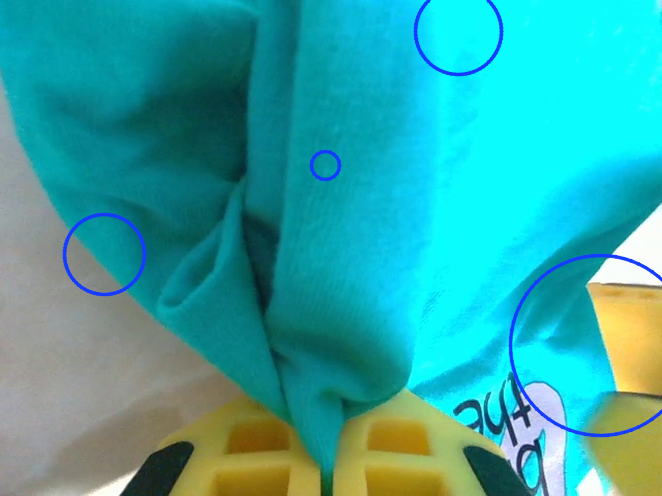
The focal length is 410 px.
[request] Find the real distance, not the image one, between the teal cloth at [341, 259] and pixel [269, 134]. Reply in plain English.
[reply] The distance is about 1 inch.
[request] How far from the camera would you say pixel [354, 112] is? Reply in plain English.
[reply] Somewhere near 2 inches.
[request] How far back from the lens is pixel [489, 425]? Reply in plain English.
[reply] Approximately 4 inches.
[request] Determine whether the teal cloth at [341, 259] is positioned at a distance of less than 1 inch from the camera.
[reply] no
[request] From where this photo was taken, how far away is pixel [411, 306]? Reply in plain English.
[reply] Roughly 3 inches from the viewpoint.
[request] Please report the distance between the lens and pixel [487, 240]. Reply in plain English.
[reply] It's about 4 inches away.
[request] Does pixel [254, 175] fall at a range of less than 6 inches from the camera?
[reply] yes
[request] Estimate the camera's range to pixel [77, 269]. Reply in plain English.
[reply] 3 inches.
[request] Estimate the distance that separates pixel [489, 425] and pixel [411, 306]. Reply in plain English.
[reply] Straight line: 3 inches.
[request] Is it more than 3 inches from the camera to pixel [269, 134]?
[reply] no
